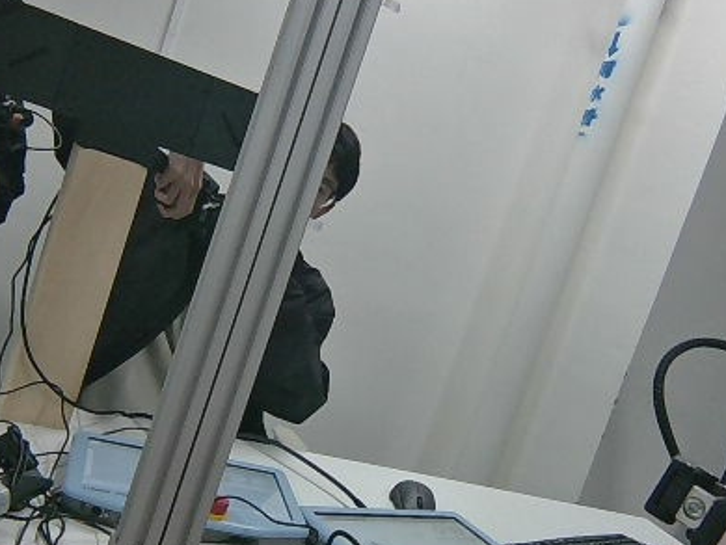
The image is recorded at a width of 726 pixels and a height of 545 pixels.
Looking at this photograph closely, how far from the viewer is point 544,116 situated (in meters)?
2.759

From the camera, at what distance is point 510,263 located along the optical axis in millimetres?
2796

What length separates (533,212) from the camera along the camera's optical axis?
9.122 ft

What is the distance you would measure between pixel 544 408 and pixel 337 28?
2.162 m

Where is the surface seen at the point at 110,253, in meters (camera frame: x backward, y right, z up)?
(-1.209, -0.347, 0.025)

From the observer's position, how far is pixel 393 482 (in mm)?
1489

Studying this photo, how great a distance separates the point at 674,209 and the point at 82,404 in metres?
1.710

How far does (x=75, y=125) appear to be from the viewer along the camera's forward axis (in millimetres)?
1168

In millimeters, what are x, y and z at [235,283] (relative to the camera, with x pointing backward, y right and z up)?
(-668, -98, -9)

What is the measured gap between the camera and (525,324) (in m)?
2.704

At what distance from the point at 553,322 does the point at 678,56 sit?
34.60 inches

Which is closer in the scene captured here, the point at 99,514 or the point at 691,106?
the point at 99,514

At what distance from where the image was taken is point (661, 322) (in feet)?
8.003

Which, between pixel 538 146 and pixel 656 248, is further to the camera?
pixel 538 146

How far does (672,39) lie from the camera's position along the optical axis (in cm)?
259.5

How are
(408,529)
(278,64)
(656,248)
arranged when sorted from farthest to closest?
(656,248) > (408,529) > (278,64)

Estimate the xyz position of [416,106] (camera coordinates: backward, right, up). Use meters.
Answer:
(-2.607, 0.159, 0.495)

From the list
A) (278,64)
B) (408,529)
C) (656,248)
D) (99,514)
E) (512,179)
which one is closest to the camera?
(278,64)

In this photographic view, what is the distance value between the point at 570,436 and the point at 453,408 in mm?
447

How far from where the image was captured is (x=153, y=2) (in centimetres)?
229.4

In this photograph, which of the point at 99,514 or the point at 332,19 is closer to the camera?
the point at 332,19

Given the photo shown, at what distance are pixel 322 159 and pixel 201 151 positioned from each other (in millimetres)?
601

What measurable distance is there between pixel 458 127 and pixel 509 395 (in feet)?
2.810
